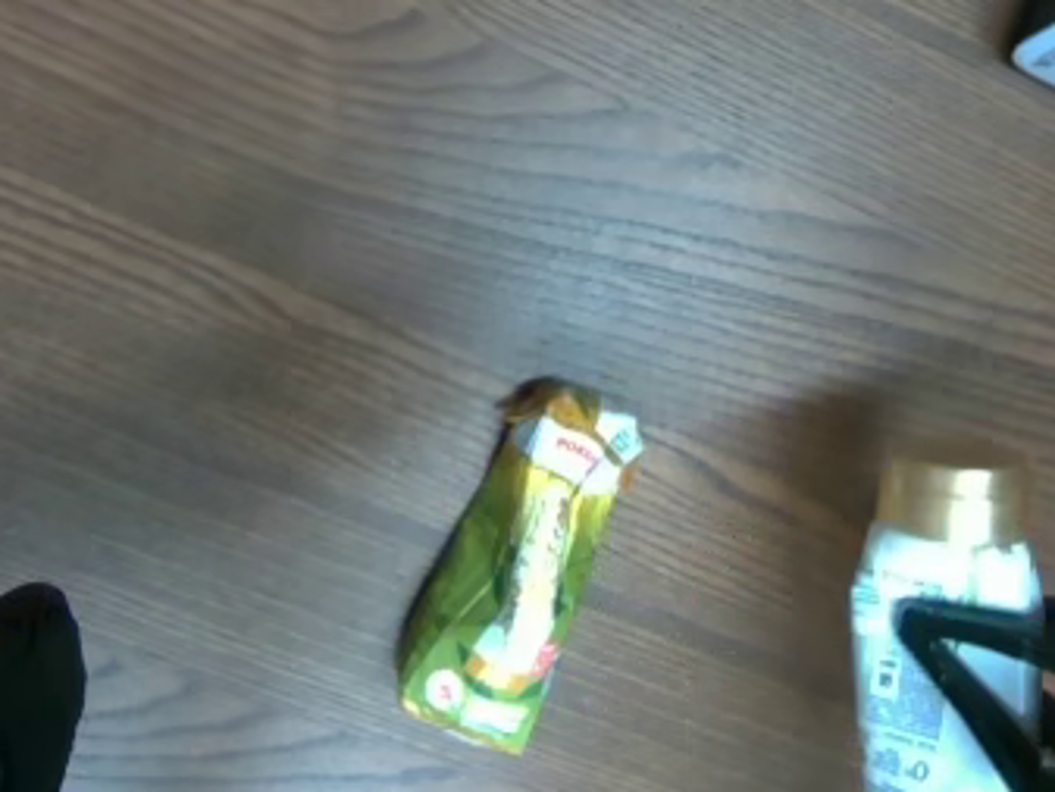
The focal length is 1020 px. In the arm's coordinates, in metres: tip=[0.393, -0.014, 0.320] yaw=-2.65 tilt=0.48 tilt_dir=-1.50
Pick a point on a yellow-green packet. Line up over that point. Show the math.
Yellow-green packet: at (499, 605)
Spot straight below the gripper: (426, 353)
Gap right in the picture ≈ 0.025 m
Gap up in the picture ≈ -0.091 m
Picture right, in the arm's axes = (cos(yaw), sin(yaw)) = (cos(-2.65), sin(-2.65)) = (-0.882, -0.472)
Picture up, in the arm's axes = (-sin(yaw), cos(yaw)) = (0.472, -0.882)
Move = gap right * picture right + gap up * picture up = 0.025 * (-0.882, -0.472) + (-0.091) * (0.472, -0.882) = (-0.065, 0.068) m
Target = tip + move = (0.393, -0.014) + (-0.065, 0.068) = (0.328, 0.054) m
Distance to move = sqrt((-0.065)^2 + 0.068^2) = 0.094 m
Lined up to begin with (within 0.02 m)? 0.094 >= 0.02, so no
